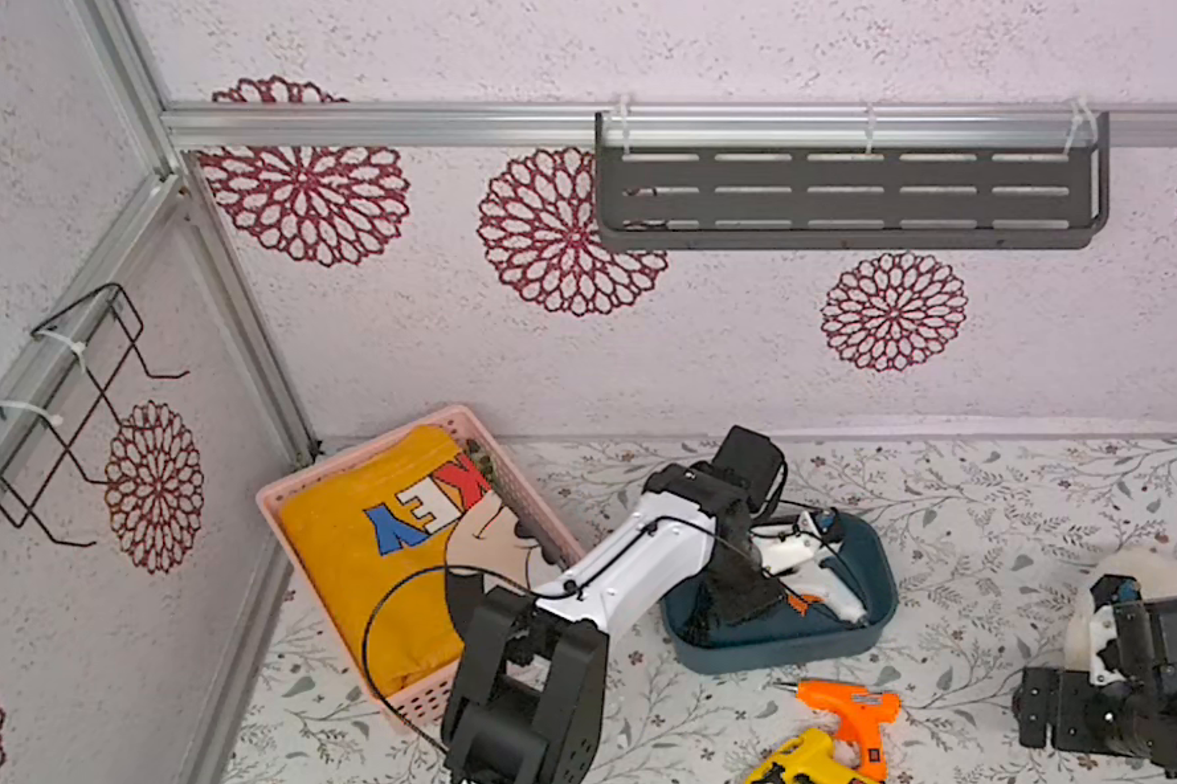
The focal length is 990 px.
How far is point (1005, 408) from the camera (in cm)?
126.6
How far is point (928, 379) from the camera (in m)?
1.233
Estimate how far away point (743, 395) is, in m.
1.242
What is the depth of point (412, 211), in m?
1.041
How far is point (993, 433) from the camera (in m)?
1.268
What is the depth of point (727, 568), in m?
0.904
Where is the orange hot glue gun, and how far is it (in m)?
(861, 713), 0.979 m
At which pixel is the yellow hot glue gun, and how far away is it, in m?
(808, 759), 0.940 m
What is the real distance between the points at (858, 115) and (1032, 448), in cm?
49.2
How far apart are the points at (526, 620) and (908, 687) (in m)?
0.495
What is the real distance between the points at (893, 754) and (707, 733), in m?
0.185
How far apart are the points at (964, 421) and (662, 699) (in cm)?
55.9
